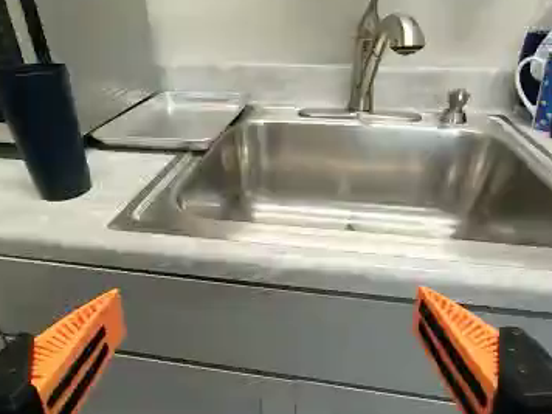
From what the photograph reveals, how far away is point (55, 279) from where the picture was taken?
45.5 centimetres

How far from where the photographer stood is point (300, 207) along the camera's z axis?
0.85m

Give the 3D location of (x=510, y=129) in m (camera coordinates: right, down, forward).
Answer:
(0.464, -0.152, 0.743)

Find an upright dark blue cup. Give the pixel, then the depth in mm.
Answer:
[44, 131], 449 mm

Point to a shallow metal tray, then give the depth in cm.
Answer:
(169, 123), 77.6 cm

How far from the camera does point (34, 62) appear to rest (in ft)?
1.71

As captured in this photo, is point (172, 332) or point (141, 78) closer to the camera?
point (172, 332)

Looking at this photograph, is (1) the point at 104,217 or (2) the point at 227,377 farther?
(2) the point at 227,377

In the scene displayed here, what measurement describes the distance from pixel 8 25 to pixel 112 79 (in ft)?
0.70

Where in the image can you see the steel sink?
[376,193]

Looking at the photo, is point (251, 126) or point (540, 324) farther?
point (251, 126)

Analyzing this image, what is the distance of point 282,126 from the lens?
807mm

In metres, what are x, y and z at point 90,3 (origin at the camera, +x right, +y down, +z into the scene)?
(-0.316, -0.346, 0.626)

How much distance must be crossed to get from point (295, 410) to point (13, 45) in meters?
0.66

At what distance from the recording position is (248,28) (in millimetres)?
864

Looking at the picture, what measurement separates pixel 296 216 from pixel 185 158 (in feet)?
1.01

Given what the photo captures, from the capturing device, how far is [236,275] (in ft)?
1.34

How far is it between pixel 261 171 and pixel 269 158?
3.4cm

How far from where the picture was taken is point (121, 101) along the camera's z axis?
29.24 inches

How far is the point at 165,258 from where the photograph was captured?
414 millimetres
